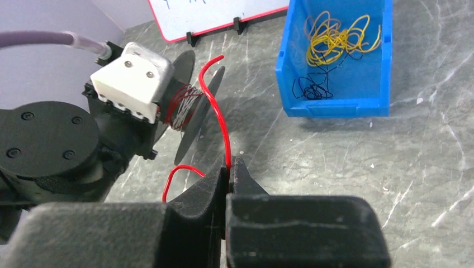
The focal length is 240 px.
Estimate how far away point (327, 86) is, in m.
0.435
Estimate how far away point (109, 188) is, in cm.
23.8
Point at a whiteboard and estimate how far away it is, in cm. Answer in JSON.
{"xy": [198, 17], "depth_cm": 62.9}
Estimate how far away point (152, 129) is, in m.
0.270
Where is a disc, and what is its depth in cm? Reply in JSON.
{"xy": [194, 124], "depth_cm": 41.1}
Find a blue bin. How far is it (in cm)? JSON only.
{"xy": [359, 80], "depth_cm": 41.5}
